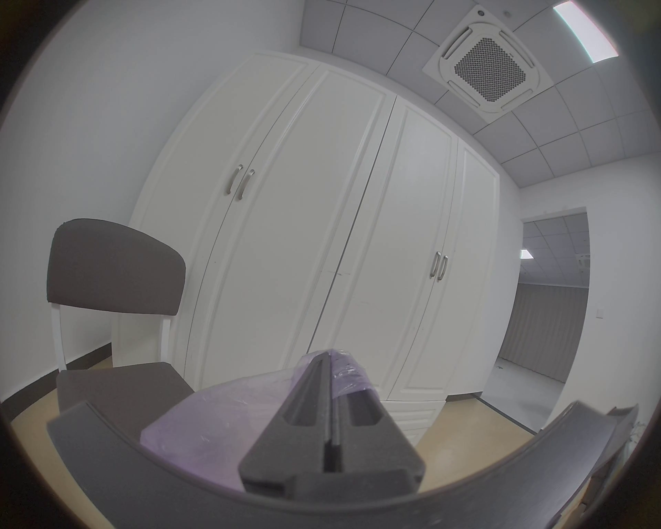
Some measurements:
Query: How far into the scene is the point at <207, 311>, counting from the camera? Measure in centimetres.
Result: Approx. 49.6 centimetres
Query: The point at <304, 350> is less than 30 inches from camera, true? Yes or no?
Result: Yes
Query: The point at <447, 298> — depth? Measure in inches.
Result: Approx. 26.4 inches
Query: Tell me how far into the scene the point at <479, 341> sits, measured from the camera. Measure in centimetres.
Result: Approx. 144.8 centimetres
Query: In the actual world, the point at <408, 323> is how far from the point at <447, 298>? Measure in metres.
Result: Approx. 0.217 metres
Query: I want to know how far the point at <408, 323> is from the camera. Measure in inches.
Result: Approx. 25.0 inches
